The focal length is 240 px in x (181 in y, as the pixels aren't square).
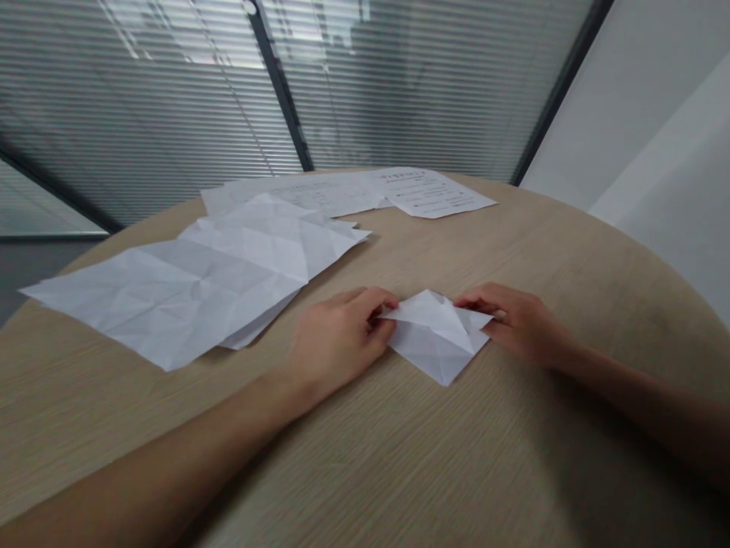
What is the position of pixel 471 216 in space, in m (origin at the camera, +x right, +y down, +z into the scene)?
(0.205, -0.148, 0.436)

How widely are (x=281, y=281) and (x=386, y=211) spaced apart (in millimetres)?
261

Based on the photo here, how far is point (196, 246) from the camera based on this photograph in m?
0.376

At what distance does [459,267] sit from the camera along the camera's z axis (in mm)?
332

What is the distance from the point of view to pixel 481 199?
48.4 cm

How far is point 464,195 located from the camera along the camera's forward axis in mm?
502

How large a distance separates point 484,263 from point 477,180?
416 mm

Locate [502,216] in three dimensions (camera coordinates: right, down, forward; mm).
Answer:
(267, -149, 428)

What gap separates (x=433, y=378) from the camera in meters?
0.204

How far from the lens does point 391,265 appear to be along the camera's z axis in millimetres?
343

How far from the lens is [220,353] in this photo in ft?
0.883

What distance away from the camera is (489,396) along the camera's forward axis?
201 mm

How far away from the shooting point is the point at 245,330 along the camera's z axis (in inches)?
10.70

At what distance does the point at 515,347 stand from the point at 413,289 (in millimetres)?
149

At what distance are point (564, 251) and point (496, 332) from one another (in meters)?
0.271

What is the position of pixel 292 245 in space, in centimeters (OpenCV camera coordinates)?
(-8.9, -4.8, 34.6)
